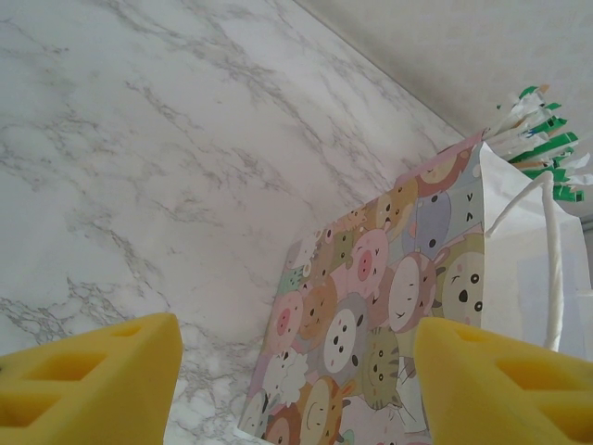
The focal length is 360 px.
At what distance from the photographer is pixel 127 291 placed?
0.346 meters

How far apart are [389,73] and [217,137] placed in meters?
0.409

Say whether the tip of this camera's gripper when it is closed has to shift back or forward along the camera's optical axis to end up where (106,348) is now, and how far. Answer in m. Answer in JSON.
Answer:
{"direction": "back", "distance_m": 0.024}

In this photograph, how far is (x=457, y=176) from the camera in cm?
24.4

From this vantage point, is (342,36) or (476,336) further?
(342,36)

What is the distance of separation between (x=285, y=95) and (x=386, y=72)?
26.4 cm

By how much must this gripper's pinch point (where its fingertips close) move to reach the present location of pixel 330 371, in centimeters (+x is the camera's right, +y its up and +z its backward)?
(2.7, -8.6, -18.4)

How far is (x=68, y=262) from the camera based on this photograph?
32.9 centimetres

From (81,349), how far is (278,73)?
530 mm

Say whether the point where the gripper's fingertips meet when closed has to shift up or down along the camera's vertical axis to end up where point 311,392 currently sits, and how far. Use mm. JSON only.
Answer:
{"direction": "down", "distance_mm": 107}

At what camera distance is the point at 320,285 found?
0.352 metres

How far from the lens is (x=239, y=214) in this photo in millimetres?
434

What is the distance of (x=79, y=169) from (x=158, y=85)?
0.471 ft

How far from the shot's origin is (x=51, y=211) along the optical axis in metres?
0.335

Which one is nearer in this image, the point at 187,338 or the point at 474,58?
the point at 187,338

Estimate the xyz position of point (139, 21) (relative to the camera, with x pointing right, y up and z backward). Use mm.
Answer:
(-194, 250, -447)

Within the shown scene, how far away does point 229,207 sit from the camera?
0.430 metres

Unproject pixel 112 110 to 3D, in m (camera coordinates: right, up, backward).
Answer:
(-0.200, 0.122, -0.394)

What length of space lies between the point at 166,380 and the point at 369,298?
20.9 cm

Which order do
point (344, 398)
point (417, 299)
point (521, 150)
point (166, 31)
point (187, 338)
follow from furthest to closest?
point (166, 31), point (521, 150), point (187, 338), point (344, 398), point (417, 299)

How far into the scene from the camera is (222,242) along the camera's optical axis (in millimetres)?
412

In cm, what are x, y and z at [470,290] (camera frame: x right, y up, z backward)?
(9.5, -3.7, -19.5)

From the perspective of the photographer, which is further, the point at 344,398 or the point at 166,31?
the point at 166,31

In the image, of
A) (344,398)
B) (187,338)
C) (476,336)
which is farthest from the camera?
(187,338)

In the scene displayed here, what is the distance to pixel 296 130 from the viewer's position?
52.4 centimetres

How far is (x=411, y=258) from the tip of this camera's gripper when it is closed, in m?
0.174

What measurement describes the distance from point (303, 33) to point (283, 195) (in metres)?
0.306
